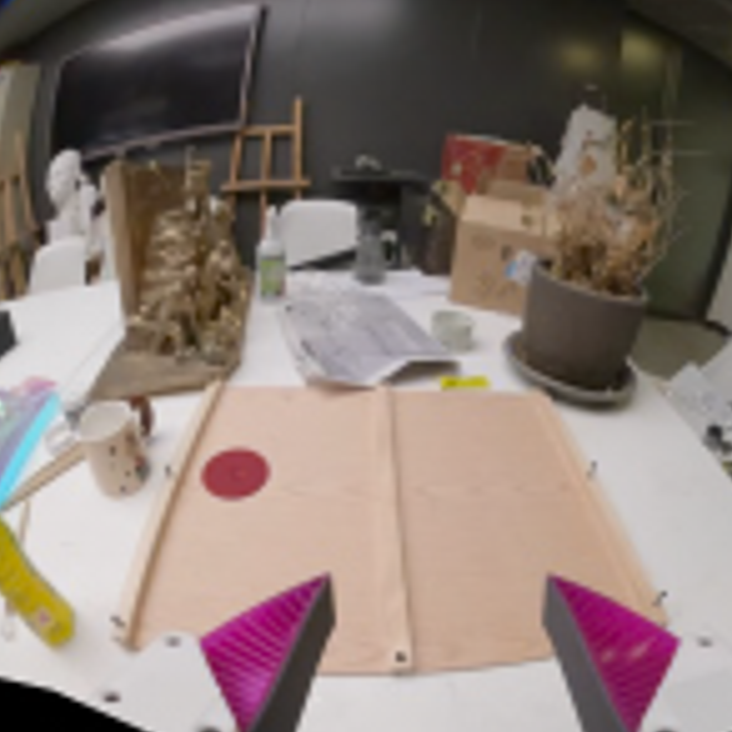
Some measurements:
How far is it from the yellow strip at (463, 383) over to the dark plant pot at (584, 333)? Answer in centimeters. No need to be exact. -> 22
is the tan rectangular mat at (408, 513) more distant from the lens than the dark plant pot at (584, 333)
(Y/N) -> N
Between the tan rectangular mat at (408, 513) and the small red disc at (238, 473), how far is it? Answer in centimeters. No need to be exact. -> 23
